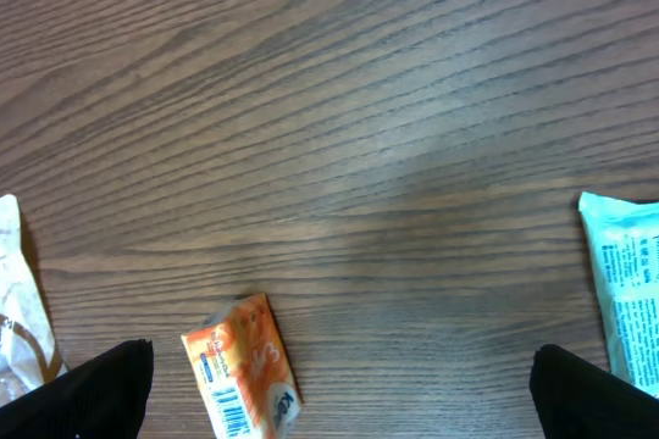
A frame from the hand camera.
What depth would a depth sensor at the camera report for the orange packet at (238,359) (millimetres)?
188 millimetres

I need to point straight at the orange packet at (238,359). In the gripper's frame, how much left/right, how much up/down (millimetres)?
51 millimetres left, then 69 millimetres down

